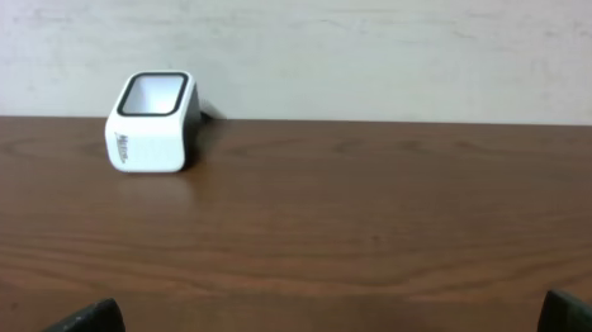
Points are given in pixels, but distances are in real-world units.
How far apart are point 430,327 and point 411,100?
1.224 feet

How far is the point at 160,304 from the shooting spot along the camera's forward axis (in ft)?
1.031

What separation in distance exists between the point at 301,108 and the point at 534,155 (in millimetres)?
321

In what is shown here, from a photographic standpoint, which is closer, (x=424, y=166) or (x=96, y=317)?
(x=96, y=317)

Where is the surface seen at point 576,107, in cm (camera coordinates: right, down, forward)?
(40.0, -8.5, 56.0)

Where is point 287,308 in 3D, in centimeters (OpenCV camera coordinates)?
(-0.6, 10.6, 30.4)

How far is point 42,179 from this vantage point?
0.488 meters

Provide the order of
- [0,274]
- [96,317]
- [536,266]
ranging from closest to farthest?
[96,317], [536,266], [0,274]

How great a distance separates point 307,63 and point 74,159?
0.323 metres

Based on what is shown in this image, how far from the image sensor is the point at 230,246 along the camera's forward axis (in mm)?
371

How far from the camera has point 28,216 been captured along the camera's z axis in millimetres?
425

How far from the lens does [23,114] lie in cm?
65.9

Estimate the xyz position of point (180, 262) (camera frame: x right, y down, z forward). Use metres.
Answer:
(-0.097, 0.083, 0.354)

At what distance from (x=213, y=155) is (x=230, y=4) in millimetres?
198

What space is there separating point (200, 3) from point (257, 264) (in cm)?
37.0

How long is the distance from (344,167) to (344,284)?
0.190m

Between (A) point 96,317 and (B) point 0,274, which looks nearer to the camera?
(A) point 96,317

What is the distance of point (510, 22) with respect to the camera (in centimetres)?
51.9

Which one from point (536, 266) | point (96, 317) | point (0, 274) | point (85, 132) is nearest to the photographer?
point (96, 317)

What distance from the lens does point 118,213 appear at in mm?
423

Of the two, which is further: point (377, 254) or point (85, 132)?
point (85, 132)

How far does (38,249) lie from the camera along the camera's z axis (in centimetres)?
37.8

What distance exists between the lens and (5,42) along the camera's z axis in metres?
0.607
